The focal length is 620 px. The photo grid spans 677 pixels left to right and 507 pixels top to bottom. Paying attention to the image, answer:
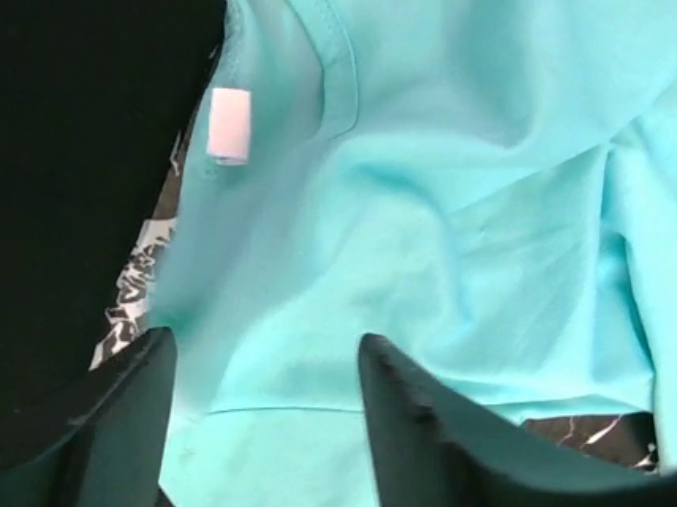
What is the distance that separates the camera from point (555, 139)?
258 millimetres

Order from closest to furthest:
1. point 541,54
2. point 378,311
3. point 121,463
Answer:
point 121,463, point 541,54, point 378,311

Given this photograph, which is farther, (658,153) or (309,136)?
(658,153)

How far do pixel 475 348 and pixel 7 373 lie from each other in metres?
0.211

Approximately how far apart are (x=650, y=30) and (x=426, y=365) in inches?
6.62

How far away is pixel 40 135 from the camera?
9.14 inches

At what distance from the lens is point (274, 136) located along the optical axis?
256 mm

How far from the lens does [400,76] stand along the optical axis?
265 mm

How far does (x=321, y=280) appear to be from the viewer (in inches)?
10.19

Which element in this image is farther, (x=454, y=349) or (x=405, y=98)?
(x=454, y=349)

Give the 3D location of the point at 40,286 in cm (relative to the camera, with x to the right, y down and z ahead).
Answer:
(-12.6, 1.4, 24.8)

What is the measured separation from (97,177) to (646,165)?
0.806ft

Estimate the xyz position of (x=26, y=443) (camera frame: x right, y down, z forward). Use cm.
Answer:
(-4.1, 2.5, 7.6)

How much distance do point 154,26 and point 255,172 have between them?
7.0 cm

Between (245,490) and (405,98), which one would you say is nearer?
(405,98)

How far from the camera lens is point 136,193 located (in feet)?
0.843

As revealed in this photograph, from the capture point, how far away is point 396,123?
25.5cm

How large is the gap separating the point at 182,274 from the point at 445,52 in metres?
0.144

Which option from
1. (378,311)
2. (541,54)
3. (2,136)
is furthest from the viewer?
(378,311)

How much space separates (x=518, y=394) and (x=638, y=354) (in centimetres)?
6.2

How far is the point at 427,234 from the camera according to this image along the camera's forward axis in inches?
10.99

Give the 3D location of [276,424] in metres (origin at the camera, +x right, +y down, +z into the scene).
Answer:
(-0.031, 0.083, 0.297)

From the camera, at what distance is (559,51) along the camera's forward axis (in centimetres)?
25.3
